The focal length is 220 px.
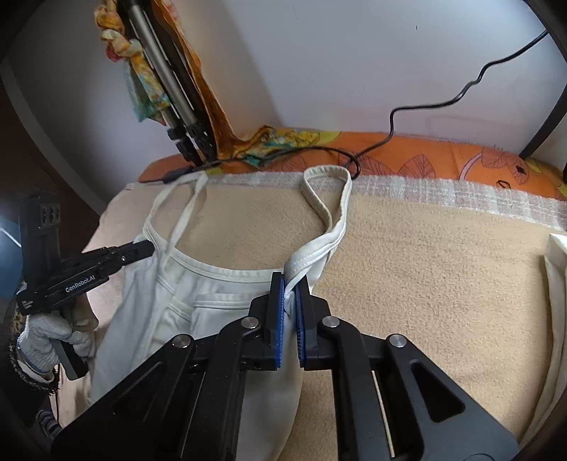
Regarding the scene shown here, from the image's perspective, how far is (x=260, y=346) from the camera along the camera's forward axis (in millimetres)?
70

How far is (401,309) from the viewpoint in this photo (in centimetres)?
11.8

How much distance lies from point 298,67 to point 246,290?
23.5 cm

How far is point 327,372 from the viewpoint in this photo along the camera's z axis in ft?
0.36

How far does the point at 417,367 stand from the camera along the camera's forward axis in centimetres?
5.2

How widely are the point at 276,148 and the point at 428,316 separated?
0.24m

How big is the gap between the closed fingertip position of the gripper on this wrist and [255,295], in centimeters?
3.5

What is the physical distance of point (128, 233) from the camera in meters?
0.27

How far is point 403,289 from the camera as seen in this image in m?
0.12

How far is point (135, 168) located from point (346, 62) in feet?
2.02

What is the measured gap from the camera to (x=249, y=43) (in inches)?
7.09

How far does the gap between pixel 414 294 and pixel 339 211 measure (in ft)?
0.28

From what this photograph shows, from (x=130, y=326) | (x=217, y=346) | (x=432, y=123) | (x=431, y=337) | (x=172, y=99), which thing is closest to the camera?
(x=217, y=346)

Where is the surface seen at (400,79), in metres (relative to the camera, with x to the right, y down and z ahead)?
(0.119, -0.154, 0.164)

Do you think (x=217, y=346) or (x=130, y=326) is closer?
(x=217, y=346)

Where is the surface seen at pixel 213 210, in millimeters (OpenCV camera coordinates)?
(-81, -18, 228)

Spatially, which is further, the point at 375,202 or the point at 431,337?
the point at 375,202

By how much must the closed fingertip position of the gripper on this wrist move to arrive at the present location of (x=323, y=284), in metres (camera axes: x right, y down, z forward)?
(0.024, 0.004, 0.017)

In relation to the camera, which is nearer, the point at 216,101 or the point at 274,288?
the point at 274,288

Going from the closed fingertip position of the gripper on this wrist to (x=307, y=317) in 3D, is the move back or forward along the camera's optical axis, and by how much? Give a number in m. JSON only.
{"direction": "back", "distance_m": 0.046}

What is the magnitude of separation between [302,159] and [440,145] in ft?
0.56

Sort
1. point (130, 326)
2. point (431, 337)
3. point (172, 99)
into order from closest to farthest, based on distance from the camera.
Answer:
point (431, 337) < point (130, 326) < point (172, 99)

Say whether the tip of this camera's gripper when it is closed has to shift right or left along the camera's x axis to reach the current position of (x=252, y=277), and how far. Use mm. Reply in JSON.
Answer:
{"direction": "left", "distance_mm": 28}

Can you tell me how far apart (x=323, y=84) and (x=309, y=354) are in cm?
25.2

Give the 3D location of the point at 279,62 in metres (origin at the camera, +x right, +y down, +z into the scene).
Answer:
(-0.008, -0.188, 0.196)

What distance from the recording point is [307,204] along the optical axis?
7.60 inches

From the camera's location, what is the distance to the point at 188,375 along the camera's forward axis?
5.4cm
